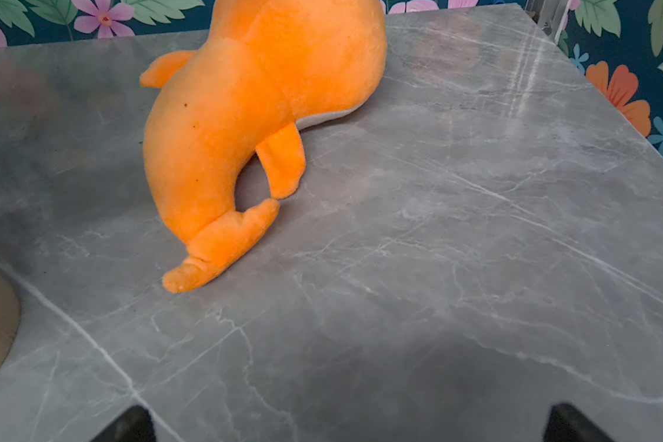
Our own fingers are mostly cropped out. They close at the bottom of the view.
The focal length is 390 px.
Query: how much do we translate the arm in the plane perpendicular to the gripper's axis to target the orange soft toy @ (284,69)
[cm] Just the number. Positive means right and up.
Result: (-3.4, 5.0)
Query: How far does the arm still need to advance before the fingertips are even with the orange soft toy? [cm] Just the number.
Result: 17.4
